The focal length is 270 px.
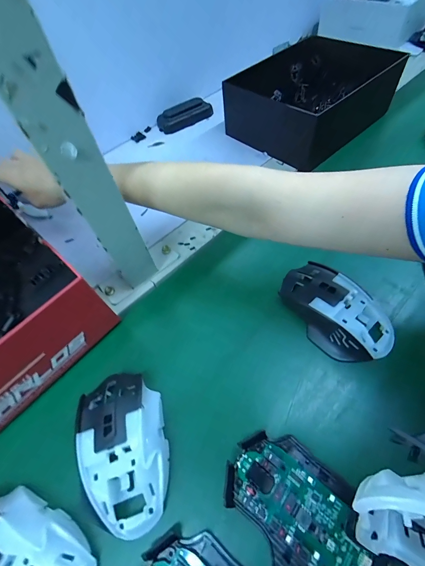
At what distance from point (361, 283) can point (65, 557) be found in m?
0.352

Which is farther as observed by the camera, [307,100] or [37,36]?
[307,100]

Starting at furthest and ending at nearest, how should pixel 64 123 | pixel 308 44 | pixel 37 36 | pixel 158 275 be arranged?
pixel 308 44
pixel 158 275
pixel 64 123
pixel 37 36

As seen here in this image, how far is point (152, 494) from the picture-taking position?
215mm

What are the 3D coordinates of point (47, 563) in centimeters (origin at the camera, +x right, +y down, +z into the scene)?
(-11.0, 18.6, 19.3)

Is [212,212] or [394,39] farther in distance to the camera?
[394,39]

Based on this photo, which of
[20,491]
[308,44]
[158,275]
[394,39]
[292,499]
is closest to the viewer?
[292,499]

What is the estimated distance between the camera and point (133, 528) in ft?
0.690

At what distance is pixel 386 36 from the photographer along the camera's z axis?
0.635 m

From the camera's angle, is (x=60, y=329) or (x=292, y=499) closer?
(x=292, y=499)

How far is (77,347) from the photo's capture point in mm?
278

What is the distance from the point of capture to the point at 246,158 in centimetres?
45.2

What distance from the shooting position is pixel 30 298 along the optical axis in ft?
1.087

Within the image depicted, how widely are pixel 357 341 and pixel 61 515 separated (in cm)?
28.1

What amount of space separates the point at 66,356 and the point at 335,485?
257 mm

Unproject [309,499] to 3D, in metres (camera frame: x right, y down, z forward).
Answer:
(0.072, 0.159, 0.210)

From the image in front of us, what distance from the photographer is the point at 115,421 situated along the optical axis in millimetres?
225

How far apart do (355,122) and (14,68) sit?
1.475 ft

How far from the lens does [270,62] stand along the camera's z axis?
45.3 centimetres

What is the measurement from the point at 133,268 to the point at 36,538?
22.2cm

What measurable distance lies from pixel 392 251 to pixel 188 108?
1.538 feet

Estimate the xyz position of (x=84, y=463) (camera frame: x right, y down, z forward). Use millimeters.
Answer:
(-96, 135, 214)

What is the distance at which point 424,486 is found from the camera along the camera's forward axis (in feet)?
0.420
